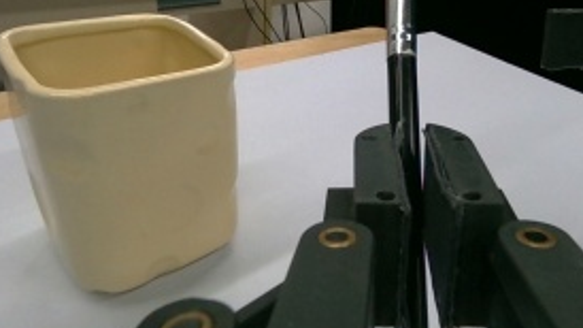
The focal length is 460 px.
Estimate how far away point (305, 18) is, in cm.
178.3
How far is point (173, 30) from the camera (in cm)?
23.9
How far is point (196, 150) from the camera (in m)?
0.204
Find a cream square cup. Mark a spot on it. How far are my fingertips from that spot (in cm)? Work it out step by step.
Where the fingertips would meet: at (401, 169), depth ≈ 11.4 cm
Cream square cup: at (137, 220), depth ≈ 20.0 cm
Ahead = object depth - fingertip depth = 20.0 - 11.4 = 8.6 cm
Right of the fingertips ≈ -10.7 cm
Down from the fingertips ≈ 2.8 cm
Total distance = √(ahead² + right² + down²) = √(8.6² + (-10.7)² + 2.8²) = 14.0 cm
